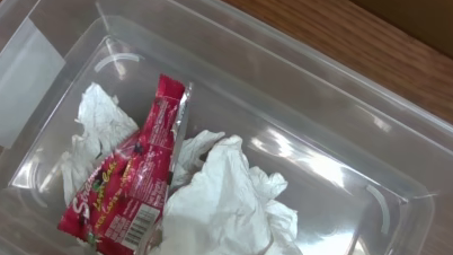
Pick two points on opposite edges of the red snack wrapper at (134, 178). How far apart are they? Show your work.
Actual size ≈ 12.0 cm
Endpoints: (94, 246), (182, 100)
Size in pixels = √((182 - 94)² + (246 - 100)²) = 170 px
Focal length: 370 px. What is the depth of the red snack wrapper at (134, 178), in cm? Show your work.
Depth = focal length · actual size / size in pixels = 370 · 12.0 / 170 = 26.1 cm
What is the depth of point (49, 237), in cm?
29.5
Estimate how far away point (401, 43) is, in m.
0.322
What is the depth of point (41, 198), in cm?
29.4
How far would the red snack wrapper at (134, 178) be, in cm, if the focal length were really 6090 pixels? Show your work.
Depth = focal length · actual size / size in pixels = 6090 · 12.0 / 170 = 429.9 cm
